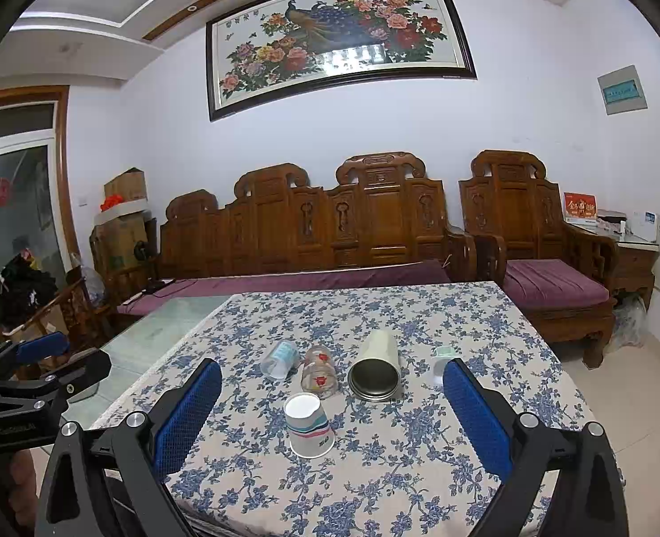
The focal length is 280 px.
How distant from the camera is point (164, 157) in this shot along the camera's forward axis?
1850 mm

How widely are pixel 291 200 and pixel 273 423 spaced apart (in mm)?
1450

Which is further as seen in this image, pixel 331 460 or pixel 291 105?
pixel 291 105

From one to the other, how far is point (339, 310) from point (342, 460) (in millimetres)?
512

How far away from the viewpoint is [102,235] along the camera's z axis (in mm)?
1577

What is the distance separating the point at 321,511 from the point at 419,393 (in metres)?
0.27

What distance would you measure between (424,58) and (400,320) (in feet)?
5.25

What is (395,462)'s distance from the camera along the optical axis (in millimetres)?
305

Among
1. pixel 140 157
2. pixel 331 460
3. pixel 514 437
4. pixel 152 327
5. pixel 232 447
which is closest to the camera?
pixel 514 437

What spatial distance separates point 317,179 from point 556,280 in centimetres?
144.2

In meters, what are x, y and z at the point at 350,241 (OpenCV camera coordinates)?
(0.119, -0.161, 1.601)

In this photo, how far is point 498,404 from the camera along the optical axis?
0.240 ft

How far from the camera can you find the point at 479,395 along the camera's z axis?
0.08 metres

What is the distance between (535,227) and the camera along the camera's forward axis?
4.241 feet

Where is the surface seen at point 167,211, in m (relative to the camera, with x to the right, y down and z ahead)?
(-1.324, -0.482, 1.930)

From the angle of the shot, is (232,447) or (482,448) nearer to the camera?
(482,448)

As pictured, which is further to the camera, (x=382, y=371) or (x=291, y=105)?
(x=291, y=105)

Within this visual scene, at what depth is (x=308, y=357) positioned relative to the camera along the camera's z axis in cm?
50.9

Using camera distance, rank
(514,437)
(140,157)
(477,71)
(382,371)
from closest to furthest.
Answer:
(514,437) < (382,371) < (477,71) < (140,157)

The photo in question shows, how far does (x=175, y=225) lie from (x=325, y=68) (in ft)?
5.22

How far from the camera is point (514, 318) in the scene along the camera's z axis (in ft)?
1.96

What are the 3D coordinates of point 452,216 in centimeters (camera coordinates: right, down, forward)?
(72.6, -31.5, 150.8)

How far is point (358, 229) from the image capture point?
5.207ft
